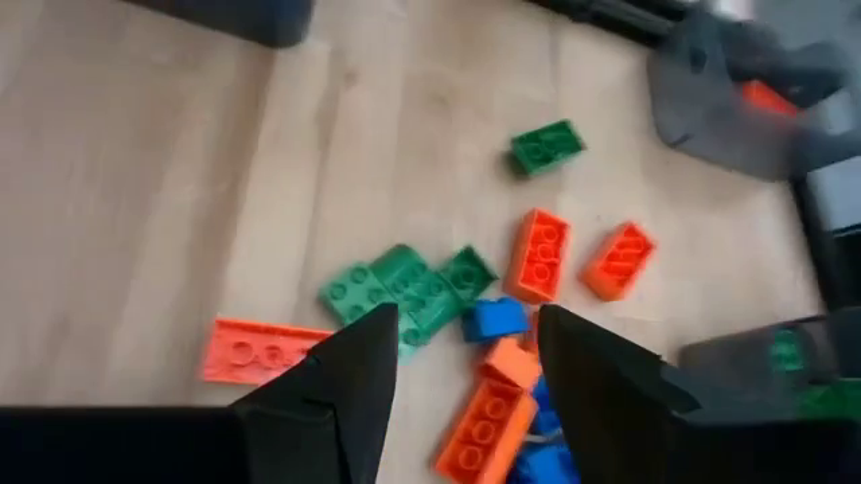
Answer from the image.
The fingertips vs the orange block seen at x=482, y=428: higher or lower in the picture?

higher

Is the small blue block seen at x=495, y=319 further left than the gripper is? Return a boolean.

false

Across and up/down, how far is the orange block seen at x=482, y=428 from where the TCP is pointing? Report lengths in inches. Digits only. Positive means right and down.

[0.7, 5.5]

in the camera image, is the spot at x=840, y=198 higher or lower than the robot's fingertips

higher

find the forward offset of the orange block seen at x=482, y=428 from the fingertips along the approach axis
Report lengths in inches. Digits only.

4.2

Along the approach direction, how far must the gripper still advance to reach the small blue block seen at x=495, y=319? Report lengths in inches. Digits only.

5.6

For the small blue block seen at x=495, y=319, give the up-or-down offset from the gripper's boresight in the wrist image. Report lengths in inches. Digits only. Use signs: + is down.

3.3

